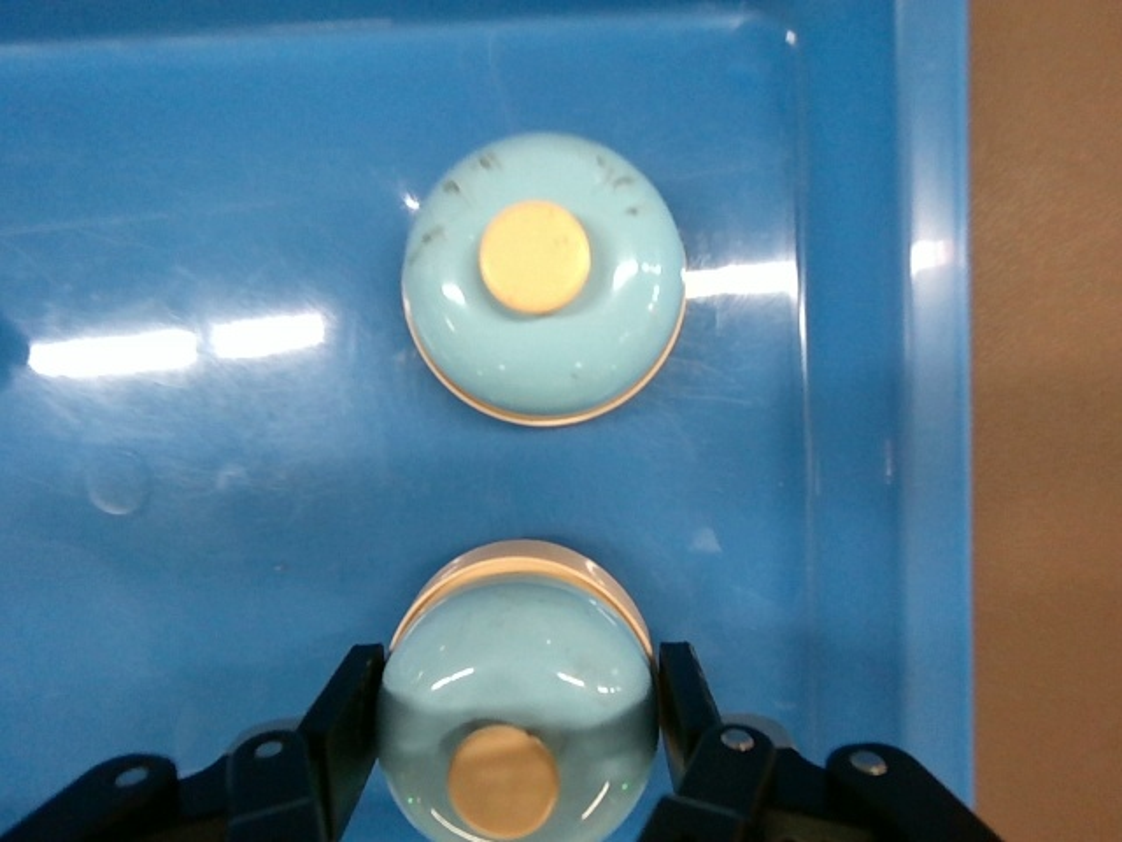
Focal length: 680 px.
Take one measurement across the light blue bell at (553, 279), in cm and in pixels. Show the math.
True span ≈ 5.6 cm
Endpoints: (402, 279), (682, 279)
Apparent span = 682 − 402 = 280 px
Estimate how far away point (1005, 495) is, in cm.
16.5
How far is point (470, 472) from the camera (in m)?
0.167
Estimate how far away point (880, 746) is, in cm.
10.5
